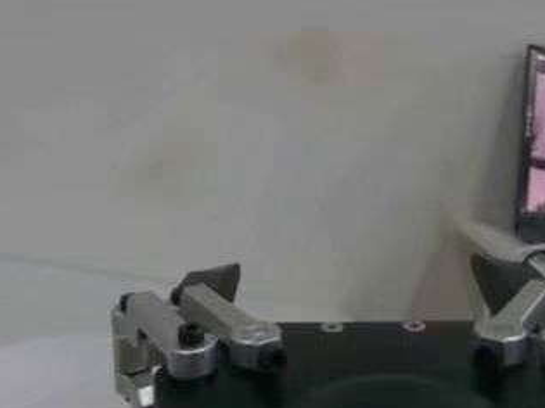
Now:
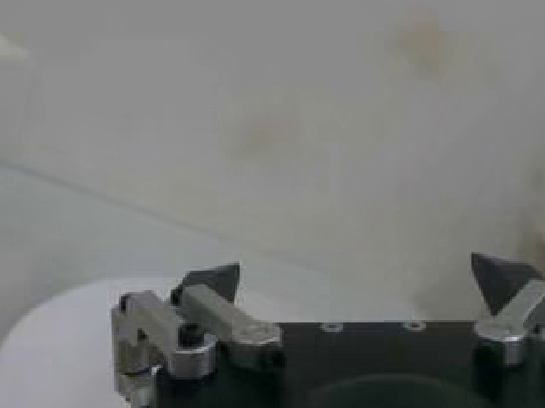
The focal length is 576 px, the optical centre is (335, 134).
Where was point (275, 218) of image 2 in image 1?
[185, 251]
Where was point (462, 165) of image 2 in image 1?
[369, 167]
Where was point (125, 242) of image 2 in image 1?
[16, 305]
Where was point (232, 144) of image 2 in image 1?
[127, 182]
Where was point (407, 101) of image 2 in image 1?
[303, 112]
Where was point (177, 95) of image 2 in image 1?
[60, 141]
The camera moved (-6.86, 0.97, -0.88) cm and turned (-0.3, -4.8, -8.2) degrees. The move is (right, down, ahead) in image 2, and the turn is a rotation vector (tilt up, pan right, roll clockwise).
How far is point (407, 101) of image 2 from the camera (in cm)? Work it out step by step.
Match in image 1: (303, 112)
Lens distortion: small
Without the rotation = (303, 112) rotated by (0.3, 4.8, 8.2) degrees = (355, 108)
Disparity in x = 355 − 407 = -52 px
Pixels from centre = 355 − 335 = 20 px
Depth = (focal length × move right − pixels from centre × move ahead) / disparity = (576 × (-6.86) − 20 × (-0.88)) / (-52) = (-3951.36 − (-17.6)) / (-52) = -3933.76 / (-52) = 75.6 cm
